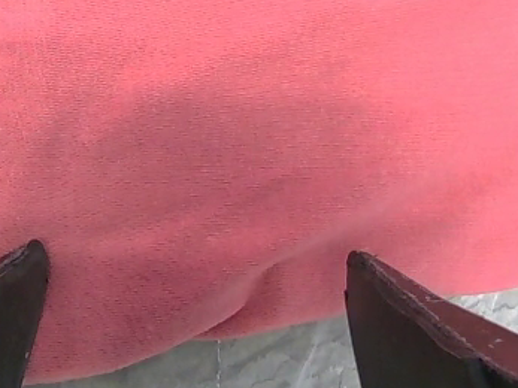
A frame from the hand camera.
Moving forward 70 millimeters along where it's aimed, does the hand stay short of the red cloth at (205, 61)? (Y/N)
N

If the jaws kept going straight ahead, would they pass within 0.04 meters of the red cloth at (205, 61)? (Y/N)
Y

